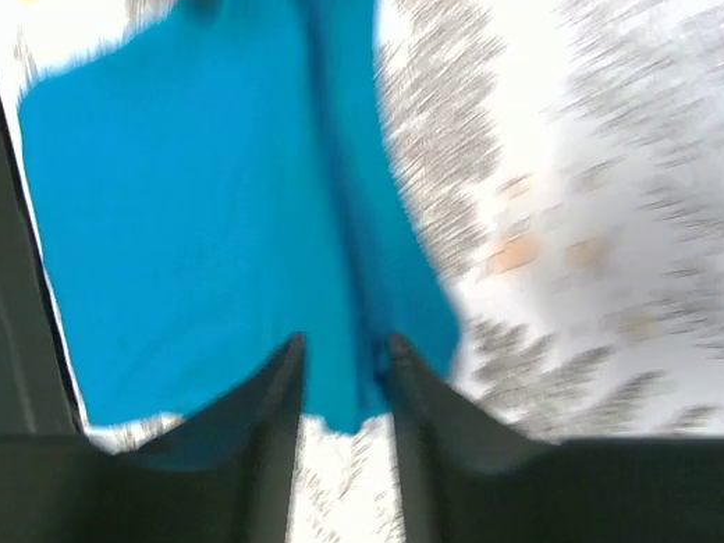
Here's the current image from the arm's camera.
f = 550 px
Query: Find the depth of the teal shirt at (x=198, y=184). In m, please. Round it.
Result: approx. 0.27 meters
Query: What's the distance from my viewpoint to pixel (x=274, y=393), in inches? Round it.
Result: approx. 4 inches
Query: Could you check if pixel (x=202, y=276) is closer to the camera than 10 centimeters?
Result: nope
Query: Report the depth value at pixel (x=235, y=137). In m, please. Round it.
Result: approx. 0.26 meters
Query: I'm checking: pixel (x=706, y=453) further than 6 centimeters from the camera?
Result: nope
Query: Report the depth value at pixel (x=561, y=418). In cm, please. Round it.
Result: approx. 22 centimeters
